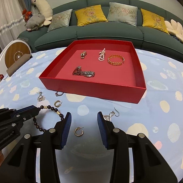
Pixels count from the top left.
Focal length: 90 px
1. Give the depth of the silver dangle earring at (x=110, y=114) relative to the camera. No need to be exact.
16 centimetres
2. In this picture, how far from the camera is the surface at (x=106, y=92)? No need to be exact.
17 centimetres
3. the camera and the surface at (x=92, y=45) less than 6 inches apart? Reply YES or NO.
NO
